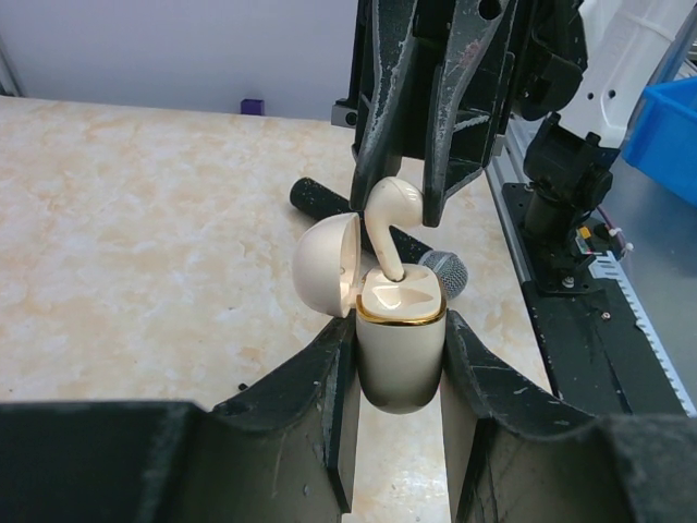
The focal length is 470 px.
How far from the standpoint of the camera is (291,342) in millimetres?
447

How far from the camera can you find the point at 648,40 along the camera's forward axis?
0.388 m

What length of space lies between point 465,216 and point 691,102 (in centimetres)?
43.6

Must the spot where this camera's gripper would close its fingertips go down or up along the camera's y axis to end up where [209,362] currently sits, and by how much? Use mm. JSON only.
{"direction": "down", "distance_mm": 70}

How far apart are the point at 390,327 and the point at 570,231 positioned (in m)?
0.483

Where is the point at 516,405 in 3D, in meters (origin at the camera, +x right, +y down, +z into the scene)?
(0.027, 0.023, 0.073)

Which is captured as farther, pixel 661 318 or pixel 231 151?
pixel 231 151

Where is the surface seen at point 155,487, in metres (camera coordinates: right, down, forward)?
(-0.013, 0.016, 0.034)

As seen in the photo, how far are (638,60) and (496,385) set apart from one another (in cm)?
44.3

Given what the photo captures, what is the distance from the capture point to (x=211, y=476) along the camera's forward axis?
4.4 centimetres

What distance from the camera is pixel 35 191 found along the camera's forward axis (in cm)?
58.5

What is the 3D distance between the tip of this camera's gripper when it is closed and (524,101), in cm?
21.3

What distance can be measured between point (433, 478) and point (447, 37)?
31.9cm

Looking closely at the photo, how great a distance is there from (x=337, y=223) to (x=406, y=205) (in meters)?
0.025

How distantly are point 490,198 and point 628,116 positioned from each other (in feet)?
0.713

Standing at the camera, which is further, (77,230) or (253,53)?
(253,53)

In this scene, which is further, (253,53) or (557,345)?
(253,53)

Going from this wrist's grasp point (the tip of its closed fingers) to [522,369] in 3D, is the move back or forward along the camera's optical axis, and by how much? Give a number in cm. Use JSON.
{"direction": "forward", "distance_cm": 28.3}

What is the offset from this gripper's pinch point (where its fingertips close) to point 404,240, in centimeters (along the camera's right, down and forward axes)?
(4.4, -4.2, 34.9)

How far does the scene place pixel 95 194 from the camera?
0.586m

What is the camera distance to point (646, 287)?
50.9 cm

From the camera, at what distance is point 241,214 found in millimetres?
572

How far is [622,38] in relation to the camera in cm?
39.9

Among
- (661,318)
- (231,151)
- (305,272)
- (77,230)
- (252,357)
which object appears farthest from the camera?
(231,151)

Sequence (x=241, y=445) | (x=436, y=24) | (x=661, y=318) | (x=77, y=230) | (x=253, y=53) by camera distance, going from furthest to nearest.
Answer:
(x=253, y=53), (x=77, y=230), (x=661, y=318), (x=436, y=24), (x=241, y=445)

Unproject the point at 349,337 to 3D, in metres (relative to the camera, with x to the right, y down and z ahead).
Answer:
(0.000, 0.018, 0.115)

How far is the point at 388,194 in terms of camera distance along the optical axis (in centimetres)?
13.2
